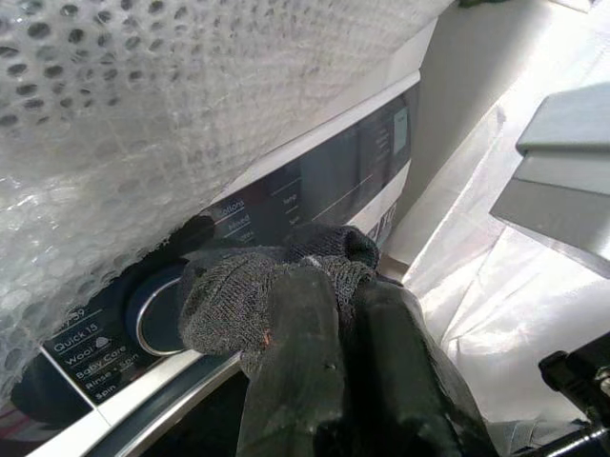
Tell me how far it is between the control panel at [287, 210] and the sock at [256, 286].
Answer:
About 6.6 inches.
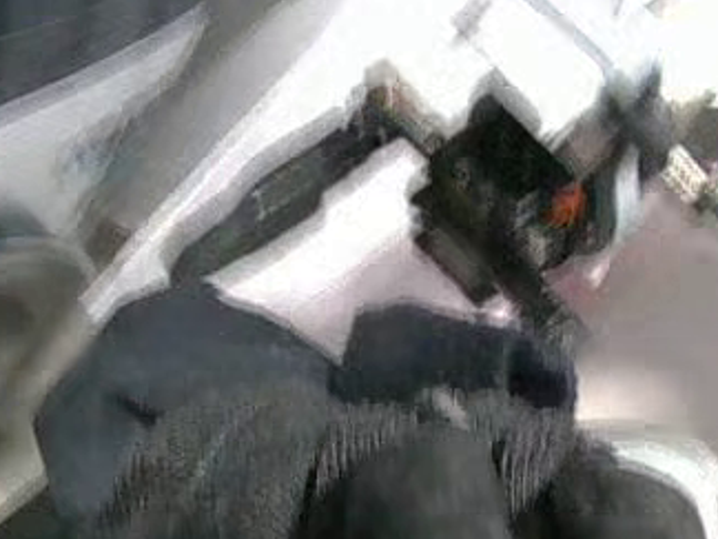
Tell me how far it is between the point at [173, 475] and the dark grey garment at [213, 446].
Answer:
About 0.2 inches.
